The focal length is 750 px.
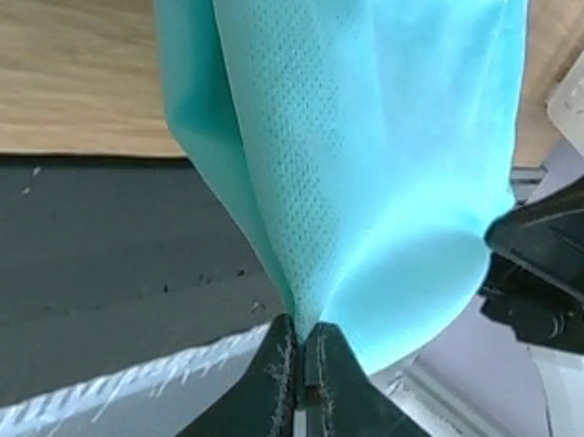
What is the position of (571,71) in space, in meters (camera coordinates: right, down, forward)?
(0.238, -0.125, 0.628)

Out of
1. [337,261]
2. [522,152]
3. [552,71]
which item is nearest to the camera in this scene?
[337,261]

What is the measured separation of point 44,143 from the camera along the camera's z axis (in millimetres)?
218

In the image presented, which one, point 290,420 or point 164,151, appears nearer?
point 290,420

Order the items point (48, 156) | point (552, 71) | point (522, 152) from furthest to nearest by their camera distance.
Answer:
point (522, 152) → point (552, 71) → point (48, 156)

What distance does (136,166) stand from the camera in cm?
25.6

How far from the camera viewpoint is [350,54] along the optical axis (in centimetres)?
17.7

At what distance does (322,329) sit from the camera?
5.25 inches

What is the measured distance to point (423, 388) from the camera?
3.056ft

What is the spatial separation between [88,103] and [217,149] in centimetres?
6.8

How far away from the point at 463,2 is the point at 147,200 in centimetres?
14.1

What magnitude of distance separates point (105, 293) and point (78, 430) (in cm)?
8.8

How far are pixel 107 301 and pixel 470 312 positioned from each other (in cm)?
67.1

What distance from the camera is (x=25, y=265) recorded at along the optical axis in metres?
0.240

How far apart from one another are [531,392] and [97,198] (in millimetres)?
728

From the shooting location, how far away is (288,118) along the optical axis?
6.43 inches

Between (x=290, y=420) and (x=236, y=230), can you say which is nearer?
(x=290, y=420)

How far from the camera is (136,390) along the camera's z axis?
35.7 cm

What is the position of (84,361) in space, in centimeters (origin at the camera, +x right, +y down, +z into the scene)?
(-8.4, 5.8, 30.4)

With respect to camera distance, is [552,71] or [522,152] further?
[522,152]

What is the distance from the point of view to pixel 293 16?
16.7 centimetres

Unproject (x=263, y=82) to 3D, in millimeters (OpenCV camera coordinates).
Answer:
(-6, -29, 163)

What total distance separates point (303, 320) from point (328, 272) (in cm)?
1.3
